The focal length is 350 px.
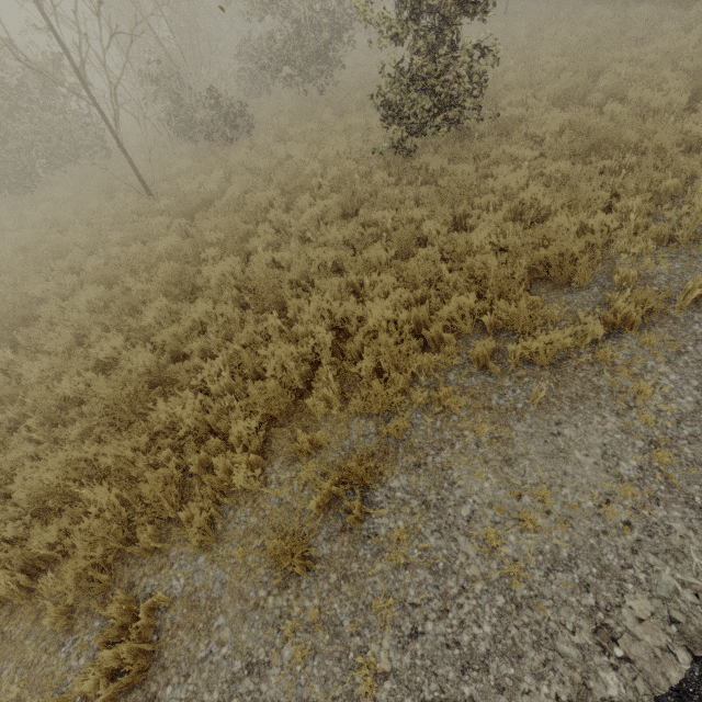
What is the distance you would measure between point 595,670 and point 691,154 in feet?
28.2

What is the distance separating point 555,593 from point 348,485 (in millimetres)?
1863

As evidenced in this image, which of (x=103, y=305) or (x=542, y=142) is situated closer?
(x=103, y=305)

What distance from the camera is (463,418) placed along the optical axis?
391 centimetres

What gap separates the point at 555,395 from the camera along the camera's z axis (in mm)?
3889

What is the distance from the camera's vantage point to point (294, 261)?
23.0 ft

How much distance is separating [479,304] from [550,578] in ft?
10.3

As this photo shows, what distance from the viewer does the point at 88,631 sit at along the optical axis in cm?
337

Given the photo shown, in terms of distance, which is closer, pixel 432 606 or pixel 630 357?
pixel 432 606

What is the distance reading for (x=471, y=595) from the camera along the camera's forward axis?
2889 mm

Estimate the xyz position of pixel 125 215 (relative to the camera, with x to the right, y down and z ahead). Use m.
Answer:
(-6.79, -4.08, 10.58)

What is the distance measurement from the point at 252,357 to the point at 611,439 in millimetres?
4586

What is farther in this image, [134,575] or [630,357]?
[630,357]

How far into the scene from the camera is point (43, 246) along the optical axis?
10.2 metres

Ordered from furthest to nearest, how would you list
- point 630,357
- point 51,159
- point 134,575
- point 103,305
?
point 51,159
point 103,305
point 630,357
point 134,575

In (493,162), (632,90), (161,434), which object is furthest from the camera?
(632,90)

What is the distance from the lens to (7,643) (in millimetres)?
3471

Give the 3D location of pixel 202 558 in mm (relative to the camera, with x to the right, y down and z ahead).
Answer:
(-1514, 2118, 3576)

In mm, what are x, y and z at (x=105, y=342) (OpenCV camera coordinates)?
(-4169, -140, 5969)

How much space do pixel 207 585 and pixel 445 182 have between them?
7.95 meters

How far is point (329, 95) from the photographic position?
1486 cm

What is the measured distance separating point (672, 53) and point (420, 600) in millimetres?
13984

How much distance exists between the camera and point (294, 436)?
4.39 metres
